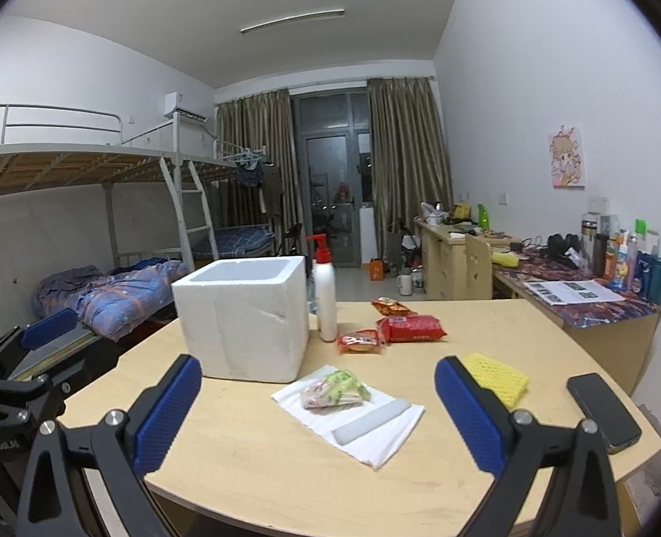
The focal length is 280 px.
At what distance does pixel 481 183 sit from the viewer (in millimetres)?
2297

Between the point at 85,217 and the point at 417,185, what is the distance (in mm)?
3774

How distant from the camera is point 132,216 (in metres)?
2.34

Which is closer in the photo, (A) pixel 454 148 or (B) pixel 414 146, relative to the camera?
(A) pixel 454 148

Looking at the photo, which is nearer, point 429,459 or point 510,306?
point 429,459

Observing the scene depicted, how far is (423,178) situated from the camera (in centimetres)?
345.4

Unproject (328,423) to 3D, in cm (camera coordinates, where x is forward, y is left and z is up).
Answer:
(30.4, 0.1, -18.7)

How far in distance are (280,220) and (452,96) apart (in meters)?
2.81

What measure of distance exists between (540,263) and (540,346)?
0.75 meters

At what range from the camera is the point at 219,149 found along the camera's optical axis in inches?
147.65

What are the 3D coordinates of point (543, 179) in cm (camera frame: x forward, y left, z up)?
(123.0, -124.4, 52.4)

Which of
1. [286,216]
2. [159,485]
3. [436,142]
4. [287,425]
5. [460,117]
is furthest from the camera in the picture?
[286,216]

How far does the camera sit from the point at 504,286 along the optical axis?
0.94m

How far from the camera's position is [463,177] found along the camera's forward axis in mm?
2843

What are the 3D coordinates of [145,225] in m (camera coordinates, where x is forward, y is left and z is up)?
(2.527, 1.974, 0.479)

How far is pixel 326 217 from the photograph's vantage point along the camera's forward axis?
3.98m

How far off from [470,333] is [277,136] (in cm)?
382.7

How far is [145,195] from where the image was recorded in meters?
2.50

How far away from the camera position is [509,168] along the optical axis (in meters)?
1.67

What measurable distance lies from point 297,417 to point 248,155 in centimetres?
321.0

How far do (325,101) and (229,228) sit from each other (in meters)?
2.30

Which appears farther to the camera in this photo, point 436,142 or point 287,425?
point 436,142

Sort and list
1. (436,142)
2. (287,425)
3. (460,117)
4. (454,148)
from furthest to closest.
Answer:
(436,142) → (454,148) → (460,117) → (287,425)
